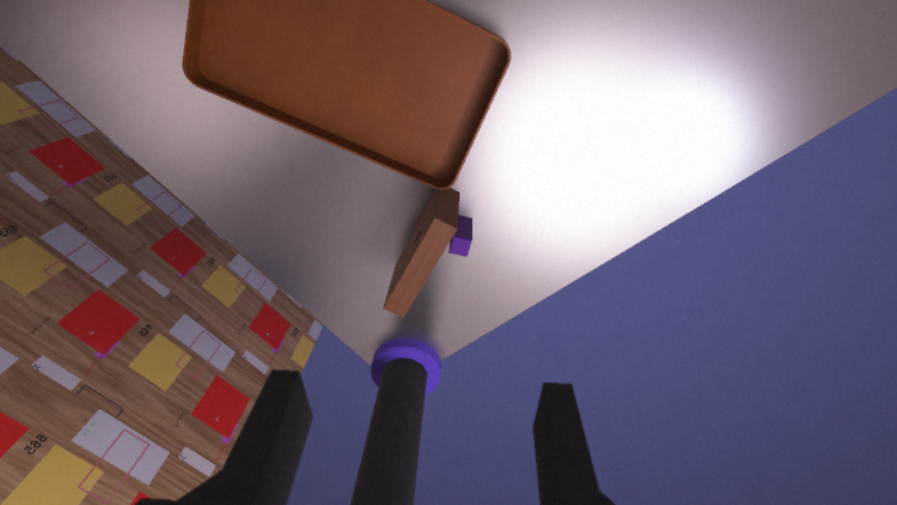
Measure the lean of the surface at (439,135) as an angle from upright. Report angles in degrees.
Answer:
90°
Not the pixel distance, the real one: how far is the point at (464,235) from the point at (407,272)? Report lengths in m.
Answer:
0.070 m
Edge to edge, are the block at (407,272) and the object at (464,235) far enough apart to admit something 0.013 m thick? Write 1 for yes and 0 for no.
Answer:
0
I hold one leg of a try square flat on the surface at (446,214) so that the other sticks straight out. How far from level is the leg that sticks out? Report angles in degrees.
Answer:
1°
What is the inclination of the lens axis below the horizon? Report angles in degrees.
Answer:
62°
